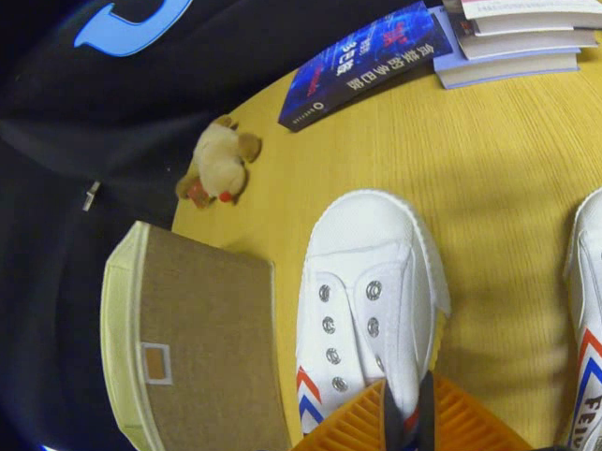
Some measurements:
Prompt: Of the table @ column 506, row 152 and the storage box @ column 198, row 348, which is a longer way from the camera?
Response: storage box

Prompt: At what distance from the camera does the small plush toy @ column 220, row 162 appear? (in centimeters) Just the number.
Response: 52.0

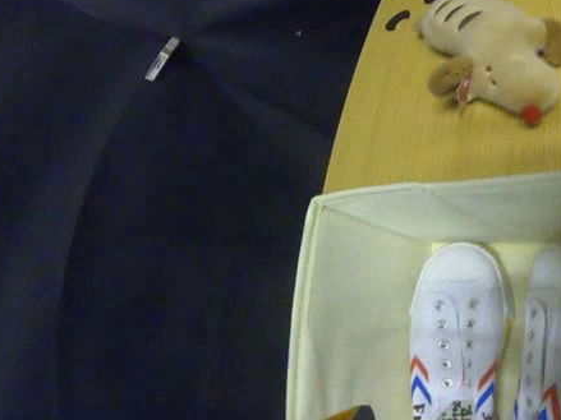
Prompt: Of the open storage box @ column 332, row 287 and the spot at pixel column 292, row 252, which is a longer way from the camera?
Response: spot at pixel column 292, row 252

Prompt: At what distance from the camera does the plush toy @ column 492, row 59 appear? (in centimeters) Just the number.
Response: 35.9

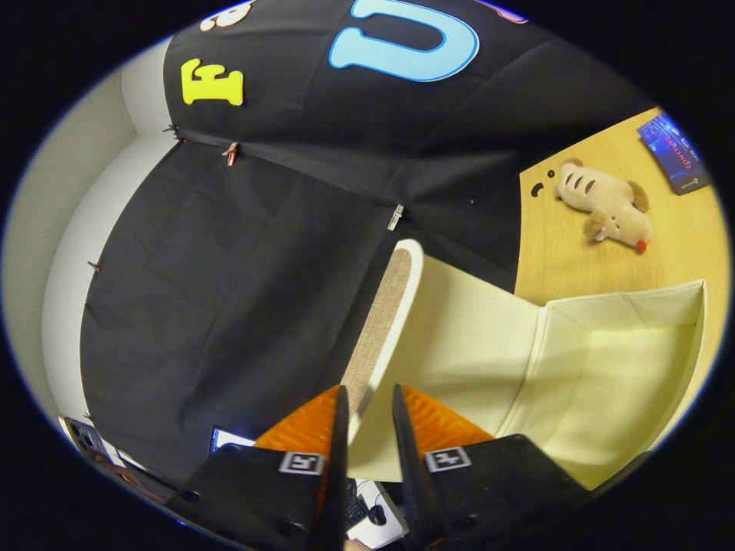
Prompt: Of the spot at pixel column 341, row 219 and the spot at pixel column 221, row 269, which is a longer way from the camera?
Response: spot at pixel column 341, row 219

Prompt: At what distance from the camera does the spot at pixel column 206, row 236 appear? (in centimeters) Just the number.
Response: 83.8

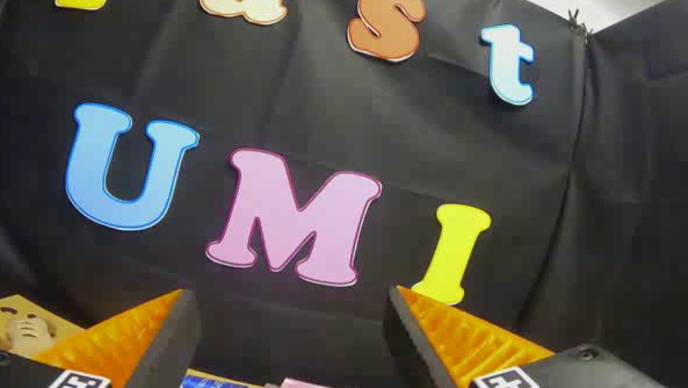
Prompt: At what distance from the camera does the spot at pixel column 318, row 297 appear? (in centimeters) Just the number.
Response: 89.0

